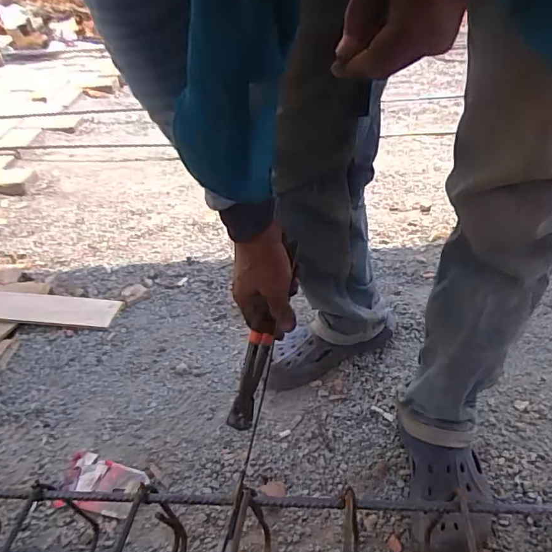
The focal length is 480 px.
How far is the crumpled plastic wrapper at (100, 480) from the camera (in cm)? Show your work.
Edge pixels: (73, 457), (147, 484)
Physical span ≈ 11.9 cm
Span in pixels = sqrt((147 - 73)^2 + (484 - 457)^2) = 79 px
Distance = focal length * physical span / span in pixels = 480 * 11.9 / 79 = 72.3 cm
